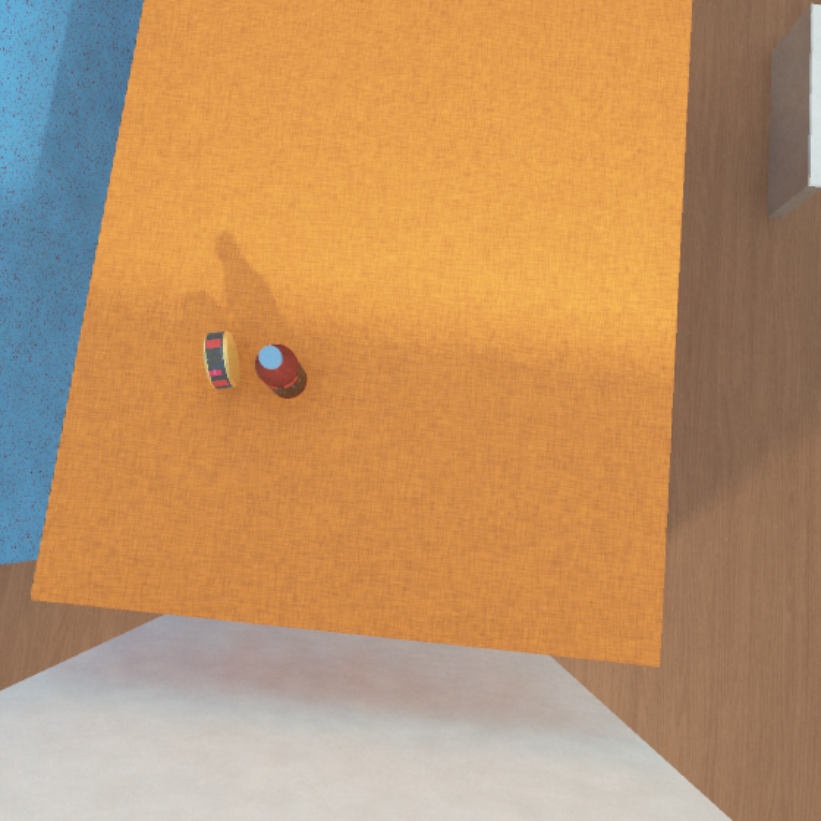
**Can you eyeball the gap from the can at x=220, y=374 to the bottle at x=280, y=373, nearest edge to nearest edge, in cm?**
4.3 cm

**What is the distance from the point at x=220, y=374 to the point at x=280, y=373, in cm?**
11.4 cm

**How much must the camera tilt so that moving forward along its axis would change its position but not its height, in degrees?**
81°

